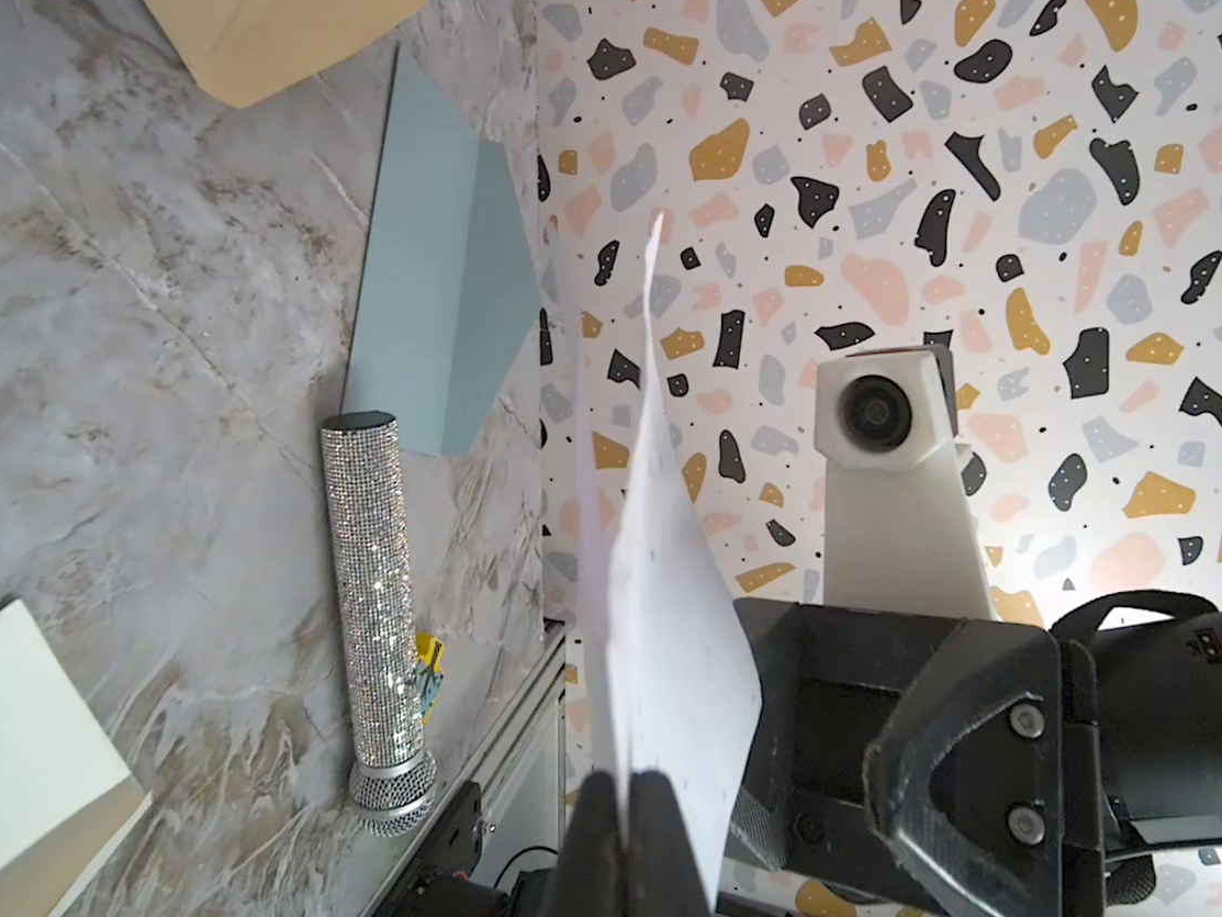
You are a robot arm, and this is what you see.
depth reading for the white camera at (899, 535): 8.5 in
